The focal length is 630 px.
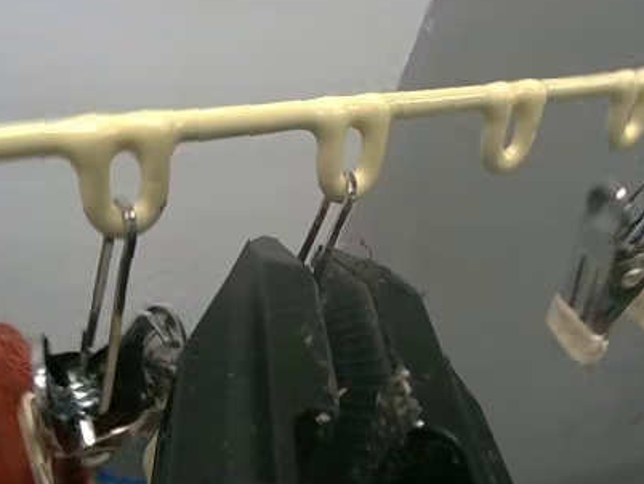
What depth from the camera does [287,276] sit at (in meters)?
0.081

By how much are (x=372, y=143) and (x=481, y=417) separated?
0.182ft

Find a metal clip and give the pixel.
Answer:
(324, 221)

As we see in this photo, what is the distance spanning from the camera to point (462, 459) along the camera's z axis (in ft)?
0.216

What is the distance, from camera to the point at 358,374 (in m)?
0.074

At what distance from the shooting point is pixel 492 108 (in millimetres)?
132

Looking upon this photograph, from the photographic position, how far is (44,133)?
8.8cm

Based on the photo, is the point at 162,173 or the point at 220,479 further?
the point at 162,173

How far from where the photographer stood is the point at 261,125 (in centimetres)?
10.6

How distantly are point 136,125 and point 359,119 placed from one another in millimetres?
38

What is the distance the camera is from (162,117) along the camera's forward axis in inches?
3.84

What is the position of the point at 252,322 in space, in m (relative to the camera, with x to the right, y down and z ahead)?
(-0.008, 0.010, 0.074)

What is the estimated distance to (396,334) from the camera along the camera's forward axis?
0.078 metres

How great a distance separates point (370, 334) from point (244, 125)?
1.80 inches

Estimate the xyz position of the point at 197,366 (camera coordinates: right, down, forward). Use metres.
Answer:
(-0.014, 0.014, 0.072)

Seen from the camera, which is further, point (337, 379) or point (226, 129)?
point (226, 129)
